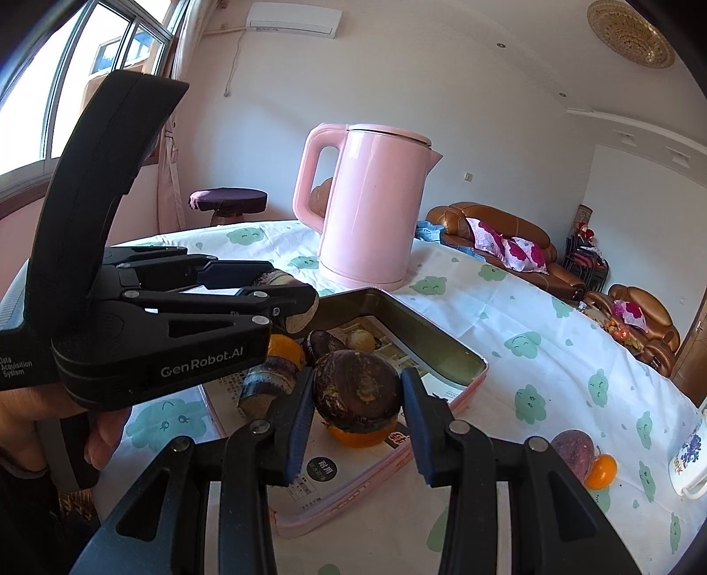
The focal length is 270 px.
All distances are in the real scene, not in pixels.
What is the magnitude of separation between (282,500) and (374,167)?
13.98 inches

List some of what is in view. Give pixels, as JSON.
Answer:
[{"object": "small orange", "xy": [601, 471]}, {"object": "purple passion fruit", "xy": [570, 447]}]

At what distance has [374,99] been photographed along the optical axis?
1.946 metres

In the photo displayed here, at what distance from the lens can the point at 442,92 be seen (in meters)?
1.995

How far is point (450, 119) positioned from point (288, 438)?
3002mm

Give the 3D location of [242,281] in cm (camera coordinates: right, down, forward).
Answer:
(-7.5, -1.5, 16.8)

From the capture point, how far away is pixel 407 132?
0.286 m

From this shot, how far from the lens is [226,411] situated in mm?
167

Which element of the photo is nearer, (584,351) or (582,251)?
(584,351)

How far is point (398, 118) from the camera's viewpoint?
208.5cm

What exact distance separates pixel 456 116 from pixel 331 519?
3.073m

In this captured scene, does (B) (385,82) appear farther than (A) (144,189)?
Yes

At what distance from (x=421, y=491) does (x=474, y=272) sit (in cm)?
35.9

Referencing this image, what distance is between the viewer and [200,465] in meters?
0.060

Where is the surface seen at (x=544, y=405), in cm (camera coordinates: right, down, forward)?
(20.4, 10.9, 22.9)

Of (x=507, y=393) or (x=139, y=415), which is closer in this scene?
(x=139, y=415)

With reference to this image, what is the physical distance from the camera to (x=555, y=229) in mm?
3137

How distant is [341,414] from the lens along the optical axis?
97 millimetres
